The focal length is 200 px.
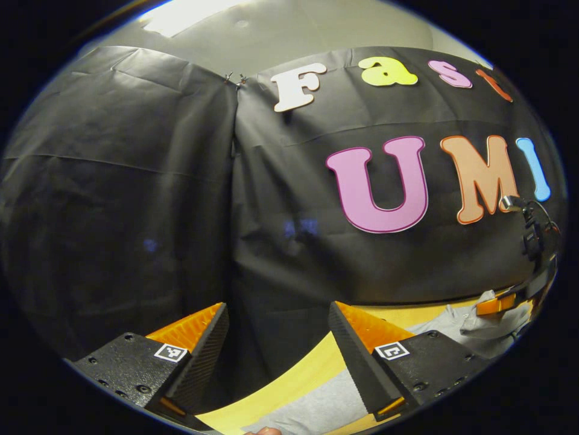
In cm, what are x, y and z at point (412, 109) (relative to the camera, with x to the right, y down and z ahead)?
(44.1, -42.8, 47.2)

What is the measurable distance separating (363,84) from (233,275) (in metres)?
0.982

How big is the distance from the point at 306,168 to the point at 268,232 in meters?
0.296

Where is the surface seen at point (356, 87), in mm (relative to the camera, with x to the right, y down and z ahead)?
(271, -574, 557)

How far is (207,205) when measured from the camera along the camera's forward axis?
567mm

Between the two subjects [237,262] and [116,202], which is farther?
[237,262]

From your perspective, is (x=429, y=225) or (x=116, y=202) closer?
(x=116, y=202)

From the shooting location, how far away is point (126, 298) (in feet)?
0.921

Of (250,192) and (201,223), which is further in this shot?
(250,192)

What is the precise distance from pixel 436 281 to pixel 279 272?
0.576 meters

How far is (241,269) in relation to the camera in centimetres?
68.8

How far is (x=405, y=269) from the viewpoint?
1.748 ft

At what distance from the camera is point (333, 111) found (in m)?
0.608

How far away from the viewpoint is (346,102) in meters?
0.583

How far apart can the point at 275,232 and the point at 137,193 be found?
19.14 inches

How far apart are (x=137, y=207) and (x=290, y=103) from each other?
2.355 ft

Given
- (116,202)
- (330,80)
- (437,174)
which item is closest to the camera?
(116,202)

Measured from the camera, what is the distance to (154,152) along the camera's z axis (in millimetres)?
393

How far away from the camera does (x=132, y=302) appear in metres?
0.291

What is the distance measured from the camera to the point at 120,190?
31.2 cm

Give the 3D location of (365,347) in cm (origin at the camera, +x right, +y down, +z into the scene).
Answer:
(4.1, 7.7, 7.4)

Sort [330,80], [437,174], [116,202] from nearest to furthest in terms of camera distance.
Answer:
1. [116,202]
2. [437,174]
3. [330,80]

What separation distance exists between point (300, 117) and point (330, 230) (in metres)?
0.504
